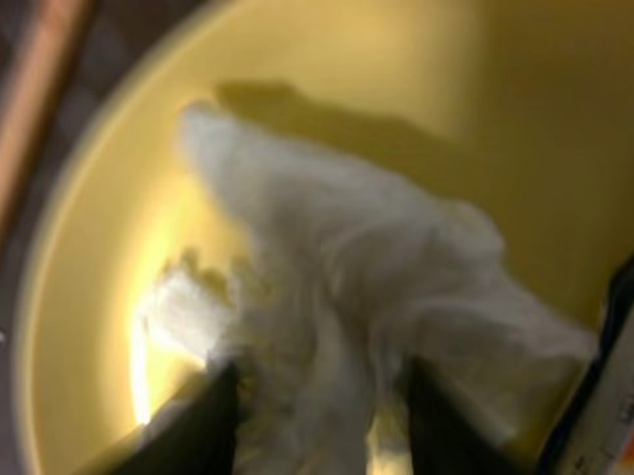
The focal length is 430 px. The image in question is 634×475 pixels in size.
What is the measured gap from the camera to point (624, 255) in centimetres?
9.7

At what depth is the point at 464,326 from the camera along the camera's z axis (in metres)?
0.094

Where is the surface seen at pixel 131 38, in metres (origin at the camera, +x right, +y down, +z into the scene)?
(-0.043, -0.046, 0.099)

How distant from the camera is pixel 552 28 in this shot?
0.295ft

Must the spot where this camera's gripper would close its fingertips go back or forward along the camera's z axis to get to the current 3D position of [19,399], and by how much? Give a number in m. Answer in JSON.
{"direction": "forward", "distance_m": 0.019}

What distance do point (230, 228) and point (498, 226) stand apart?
0.061 m

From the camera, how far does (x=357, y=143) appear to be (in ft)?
0.319

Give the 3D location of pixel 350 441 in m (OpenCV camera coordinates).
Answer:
(0.007, 0.045, 0.093)

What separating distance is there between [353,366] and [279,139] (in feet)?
0.170

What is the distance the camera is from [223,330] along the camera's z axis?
0.100m

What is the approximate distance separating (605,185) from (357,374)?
70 millimetres

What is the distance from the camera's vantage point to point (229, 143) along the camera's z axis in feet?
0.292

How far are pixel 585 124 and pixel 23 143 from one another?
130 millimetres

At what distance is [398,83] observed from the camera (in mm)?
92

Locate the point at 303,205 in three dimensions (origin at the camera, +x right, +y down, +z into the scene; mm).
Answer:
(-3, -7, 93)

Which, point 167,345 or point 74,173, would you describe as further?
point 167,345

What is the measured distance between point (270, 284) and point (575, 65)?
0.269 ft

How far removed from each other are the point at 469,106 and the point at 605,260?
0.156 feet

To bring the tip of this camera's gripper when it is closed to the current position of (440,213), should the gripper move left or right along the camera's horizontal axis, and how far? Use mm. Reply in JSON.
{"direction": "right", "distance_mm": 27}

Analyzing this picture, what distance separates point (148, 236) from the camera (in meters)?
0.099

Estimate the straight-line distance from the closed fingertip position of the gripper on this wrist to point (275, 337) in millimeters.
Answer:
15

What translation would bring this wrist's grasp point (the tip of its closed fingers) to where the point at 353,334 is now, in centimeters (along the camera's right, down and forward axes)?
(0.8, -1.3, 0.0)

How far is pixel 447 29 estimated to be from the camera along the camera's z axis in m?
0.088
